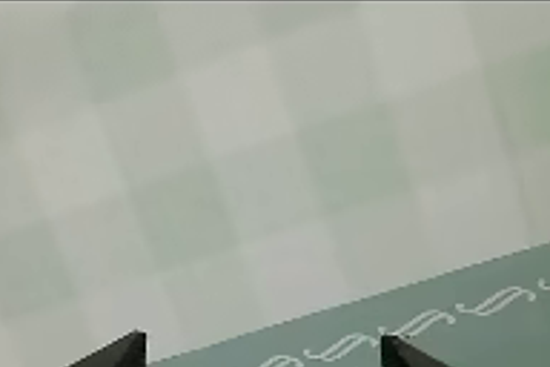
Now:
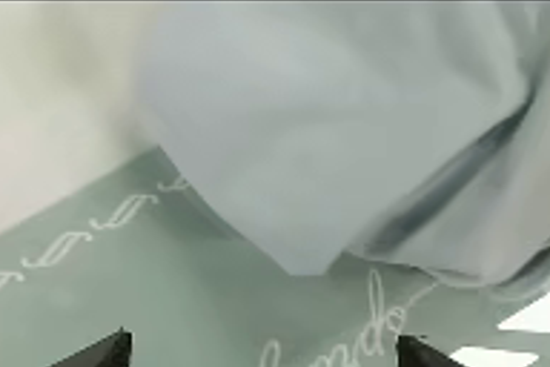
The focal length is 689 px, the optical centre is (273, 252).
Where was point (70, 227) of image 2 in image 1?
[516, 280]
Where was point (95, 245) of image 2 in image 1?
[537, 303]
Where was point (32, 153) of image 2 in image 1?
[500, 198]
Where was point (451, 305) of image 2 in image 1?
out of view
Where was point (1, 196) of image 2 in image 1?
[457, 235]
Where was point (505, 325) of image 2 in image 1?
out of view
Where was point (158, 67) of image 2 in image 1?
out of view
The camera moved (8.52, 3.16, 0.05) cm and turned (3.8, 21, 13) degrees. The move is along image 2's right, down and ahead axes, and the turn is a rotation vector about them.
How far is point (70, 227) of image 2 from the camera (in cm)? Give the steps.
Same point in image 1: (516, 280)
Lens distortion: small
Without the rotation = (516, 280) rotated by (-3.8, -21, -13) degrees = (261, 298)
Disparity in x = 261 - 70 = 191 px
Pixels from centre = 261 - 273 = -12 px
Depth = (focal length * move right - pixels from centre * move ahead) / disparity = (689 * 8.52 - (-12) * 0.05) / 191 = (5870.28 - (-0.6)) / 191 = 5870.88 / 191 = 30.7 cm
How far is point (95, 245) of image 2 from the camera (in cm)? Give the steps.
Same point in image 1: (537, 303)
Lens distortion: small
Without the rotation = (537, 303) rotated by (-3.8, -21, -13) degrees = (284, 315)
Disparity in x = 284 - 95 = 189 px
Pixels from centre = 284 - 273 = 11 px
Depth = (focal length * move right - pixels from centre * move ahead) / disparity = (689 * 8.52 - 11 * 0.05) / 189 = (5870.28 - 0.55) / 189 = 5869.73 / 189 = 31.1 cm
